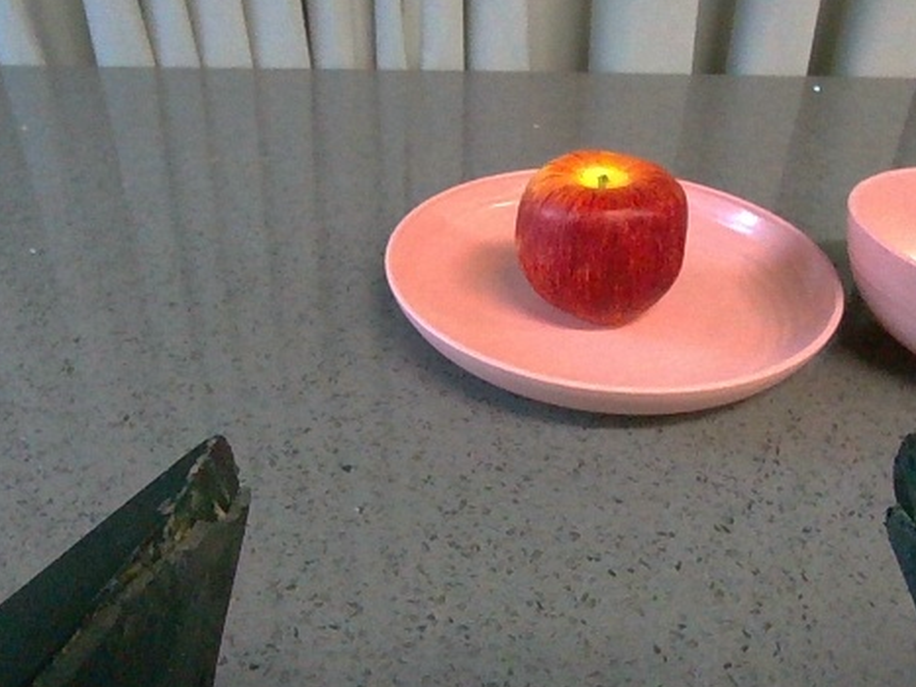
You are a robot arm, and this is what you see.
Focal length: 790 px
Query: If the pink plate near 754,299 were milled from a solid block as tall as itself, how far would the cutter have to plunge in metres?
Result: 0.024 metres.
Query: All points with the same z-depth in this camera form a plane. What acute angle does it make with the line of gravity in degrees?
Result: 34 degrees.
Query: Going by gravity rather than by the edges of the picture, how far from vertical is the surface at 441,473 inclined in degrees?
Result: 90 degrees.
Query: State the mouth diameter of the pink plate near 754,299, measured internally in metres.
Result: 0.183 metres.
